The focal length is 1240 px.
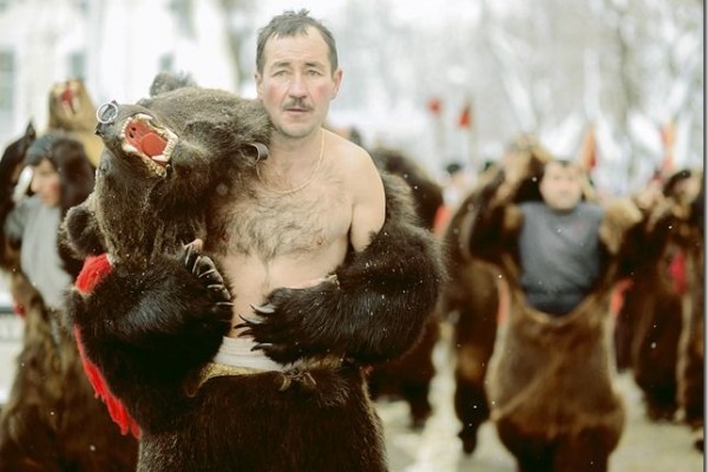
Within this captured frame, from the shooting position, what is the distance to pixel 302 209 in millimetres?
3660

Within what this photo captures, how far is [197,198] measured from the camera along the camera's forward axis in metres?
3.52

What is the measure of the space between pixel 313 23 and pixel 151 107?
548 millimetres

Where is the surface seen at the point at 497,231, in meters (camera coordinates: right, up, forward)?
(0.81, 0.02, 6.96)

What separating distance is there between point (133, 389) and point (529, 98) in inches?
1629

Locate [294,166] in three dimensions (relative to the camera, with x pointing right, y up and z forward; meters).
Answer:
(-0.18, 0.21, 3.71)

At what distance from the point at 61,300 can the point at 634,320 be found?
7.53 m

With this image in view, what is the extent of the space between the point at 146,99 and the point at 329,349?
0.92m

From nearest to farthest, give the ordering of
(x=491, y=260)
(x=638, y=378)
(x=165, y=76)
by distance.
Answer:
(x=165, y=76), (x=491, y=260), (x=638, y=378)

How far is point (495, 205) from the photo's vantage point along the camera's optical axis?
6.99 metres

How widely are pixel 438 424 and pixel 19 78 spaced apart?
81.3 ft

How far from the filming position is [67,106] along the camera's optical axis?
19.9 feet

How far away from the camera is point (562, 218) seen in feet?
22.3

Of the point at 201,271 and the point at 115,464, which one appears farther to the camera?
the point at 115,464

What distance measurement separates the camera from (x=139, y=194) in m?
3.46

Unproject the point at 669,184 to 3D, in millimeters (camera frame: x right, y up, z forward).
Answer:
(2275, 370, 8906)

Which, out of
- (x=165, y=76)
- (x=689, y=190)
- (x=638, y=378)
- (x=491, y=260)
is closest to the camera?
(x=165, y=76)

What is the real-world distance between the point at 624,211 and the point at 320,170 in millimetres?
3321

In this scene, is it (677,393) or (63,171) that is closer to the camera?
(63,171)

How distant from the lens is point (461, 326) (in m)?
8.91

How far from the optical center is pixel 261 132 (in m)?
3.64

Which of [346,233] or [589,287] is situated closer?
[346,233]

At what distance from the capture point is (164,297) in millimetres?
3396
